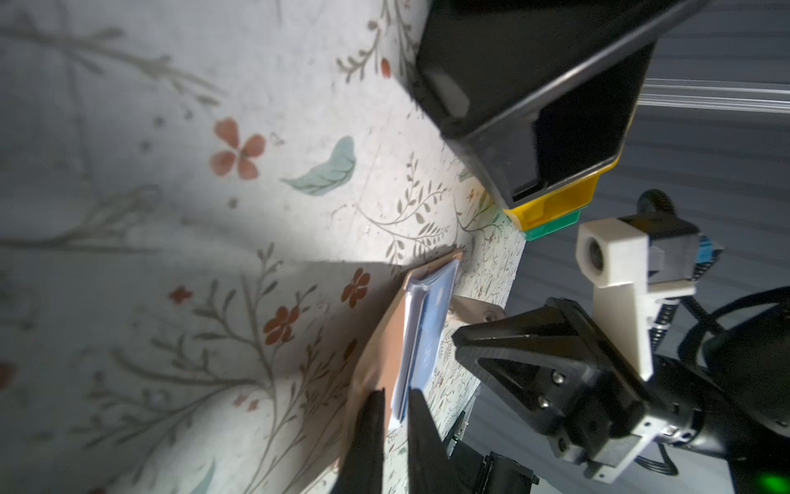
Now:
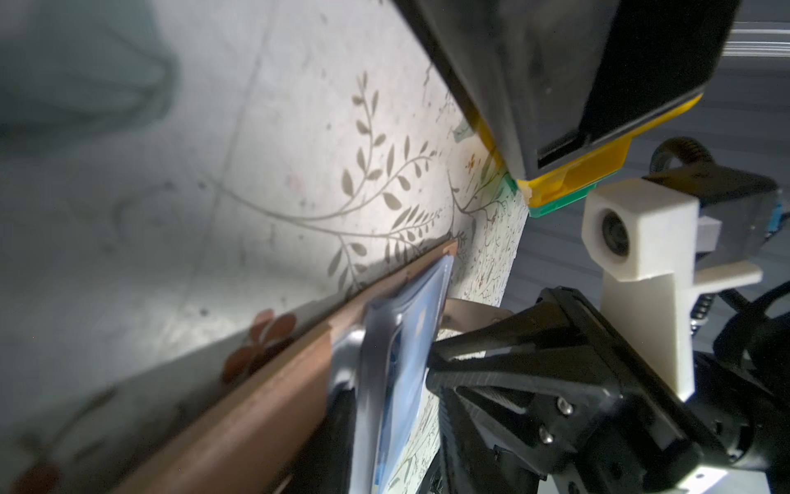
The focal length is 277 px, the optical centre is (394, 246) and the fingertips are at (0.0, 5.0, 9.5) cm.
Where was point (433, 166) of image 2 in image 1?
[445, 197]
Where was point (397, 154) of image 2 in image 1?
[424, 190]
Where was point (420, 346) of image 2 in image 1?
[438, 313]
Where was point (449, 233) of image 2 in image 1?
[454, 244]
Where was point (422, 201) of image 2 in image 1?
[437, 219]
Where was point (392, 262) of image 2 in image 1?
[417, 258]
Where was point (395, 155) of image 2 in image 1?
[423, 191]
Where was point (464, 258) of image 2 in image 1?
[465, 267]
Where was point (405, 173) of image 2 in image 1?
[428, 201]
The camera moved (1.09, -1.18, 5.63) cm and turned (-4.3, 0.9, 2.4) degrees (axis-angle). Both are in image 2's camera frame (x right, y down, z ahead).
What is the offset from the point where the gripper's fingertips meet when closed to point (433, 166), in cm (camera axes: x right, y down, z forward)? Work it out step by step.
Match in image 1: (445, 197)
Lens distortion: small
With the camera's turn undone = (445, 197) rotated by (4.3, -0.9, -2.4) degrees = (439, 173)
Parallax in y = 173 - 166 = 7 px, too small to triangulate
Depth ≈ 10.8 cm
Right of the camera ≈ 1.5 cm
Down from the camera ≈ -2.9 cm
Offset = (right, down, depth) - fingertips = (1.5, -2.9, 10.8) - (0.0, 5.0, 9.5) = (1.5, -7.9, 1.3) cm
Is that point where the fingertips would close? no
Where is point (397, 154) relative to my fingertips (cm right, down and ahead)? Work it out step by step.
Match in image 1: (424, 190)
Lens distortion: small
With the camera's turn undone = (424, 190) rotated by (4.3, -0.9, -2.4) degrees = (417, 167)
Parallax in x = 417 - 397 = 20 px
Pixels from centre = 417 - 394 = 23 px
Depth = (focal length · move right - pixels from centre · move ahead) / parallax = (277 · 1.09 - 23 · 5.63) / 20 = (301.93 - 129.49) / 20 = 172.44 / 20 = 8.6 cm
Right of the camera ≈ 0.1 cm
Down from the camera ≈ -2.7 cm
Offset = (right, down, depth) - fingertips = (0.1, -2.7, 8.6) - (0.0, 5.0, 9.5) = (0.1, -7.7, -0.9) cm
Is that point where the fingertips would close? no
